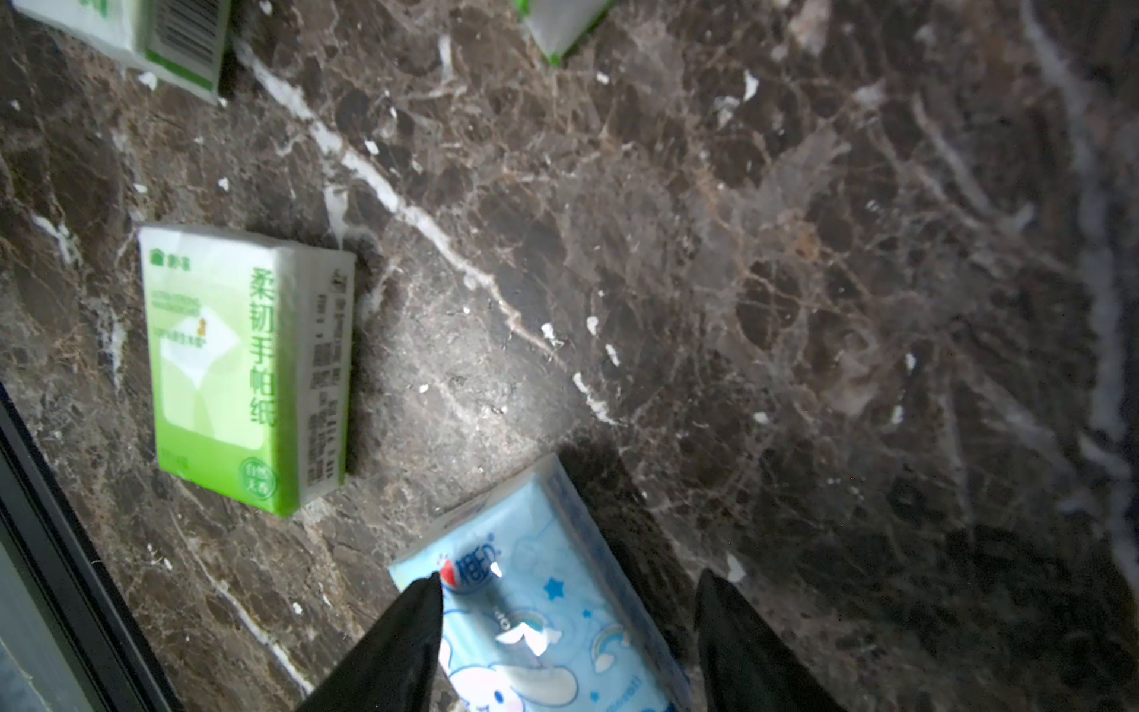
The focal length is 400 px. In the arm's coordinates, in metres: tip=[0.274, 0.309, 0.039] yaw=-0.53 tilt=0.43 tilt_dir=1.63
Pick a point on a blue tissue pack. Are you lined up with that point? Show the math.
Blue tissue pack: at (542, 591)
Going straight down, the gripper lands at: (568, 588)
Error right in the image: about -0.006 m
Error up in the image: about -0.001 m
Image right, in the arm's axes = (cos(yaw), sin(yaw)) = (cos(-0.53), sin(-0.53)) = (0.863, -0.506)
Image up, in the arm's axes = (-sin(yaw), cos(yaw)) = (0.506, 0.863)
Move = error right * image right + error up * image up = -0.006 * (0.863, -0.506) + (-0.001) * (0.506, 0.863) = (-0.006, 0.002) m
Target = tip + move = (0.274, 0.309) + (-0.006, 0.002) = (0.268, 0.311) m
Length of the move = sqrt((-0.006)^2 + 0.002^2) = 0.006 m
Lined up (within 0.02 m)? 0.006 < 0.02, so yes
